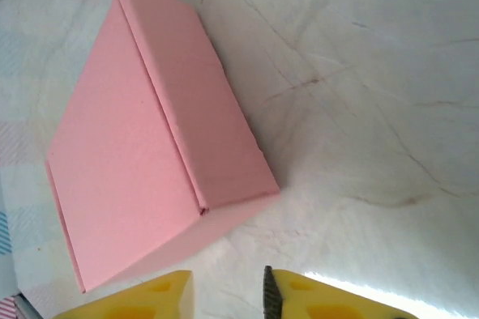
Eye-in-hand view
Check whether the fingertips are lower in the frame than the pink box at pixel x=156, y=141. yes
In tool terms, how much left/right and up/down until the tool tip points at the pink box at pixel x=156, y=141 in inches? left by 1.1; up by 1.1
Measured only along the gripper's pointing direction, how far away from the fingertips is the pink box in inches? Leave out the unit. 1.7
